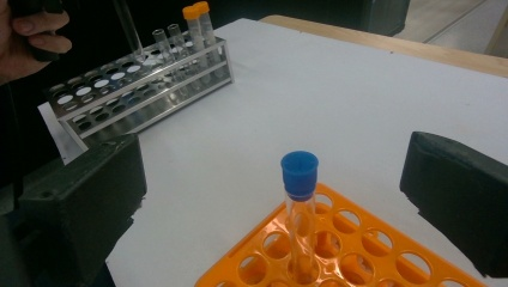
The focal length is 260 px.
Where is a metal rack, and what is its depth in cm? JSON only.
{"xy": [146, 95], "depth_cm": 36.0}
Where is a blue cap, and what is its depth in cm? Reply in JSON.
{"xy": [298, 163], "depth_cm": 11.7}
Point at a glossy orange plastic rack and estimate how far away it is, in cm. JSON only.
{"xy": [367, 255], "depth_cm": 15.9}
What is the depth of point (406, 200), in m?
0.236
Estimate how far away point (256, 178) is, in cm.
28.0
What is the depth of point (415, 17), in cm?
223.3
